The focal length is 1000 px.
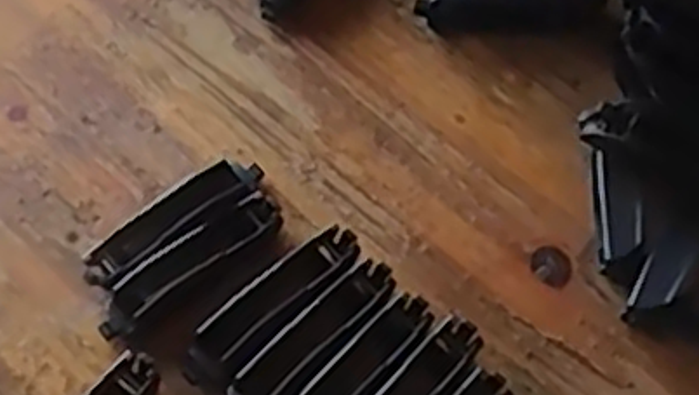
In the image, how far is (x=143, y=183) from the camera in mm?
384

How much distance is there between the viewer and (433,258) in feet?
1.232

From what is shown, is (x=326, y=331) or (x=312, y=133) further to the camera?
(x=312, y=133)

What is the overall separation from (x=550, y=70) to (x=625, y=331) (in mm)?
112

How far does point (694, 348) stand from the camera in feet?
1.192

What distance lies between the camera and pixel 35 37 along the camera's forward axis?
40.8 cm

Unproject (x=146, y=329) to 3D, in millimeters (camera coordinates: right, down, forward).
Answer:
(-71, 46, 345)

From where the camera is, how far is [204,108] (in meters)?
0.400

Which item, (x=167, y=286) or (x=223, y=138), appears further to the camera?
(x=223, y=138)

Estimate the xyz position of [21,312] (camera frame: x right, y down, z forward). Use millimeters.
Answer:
(-119, 42, 355)

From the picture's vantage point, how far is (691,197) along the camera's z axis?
1.215 feet

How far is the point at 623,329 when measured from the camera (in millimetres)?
367

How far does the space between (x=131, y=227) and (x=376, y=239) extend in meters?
0.091

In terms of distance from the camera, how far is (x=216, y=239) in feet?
1.164

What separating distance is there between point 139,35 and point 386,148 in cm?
11.5

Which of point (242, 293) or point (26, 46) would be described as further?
point (26, 46)

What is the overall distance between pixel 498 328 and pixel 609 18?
142 millimetres

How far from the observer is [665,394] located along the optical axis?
0.358m

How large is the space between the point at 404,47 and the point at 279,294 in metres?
0.127

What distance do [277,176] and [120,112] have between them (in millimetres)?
70

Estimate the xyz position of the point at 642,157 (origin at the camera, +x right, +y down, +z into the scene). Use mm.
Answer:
(108, -15, 378)
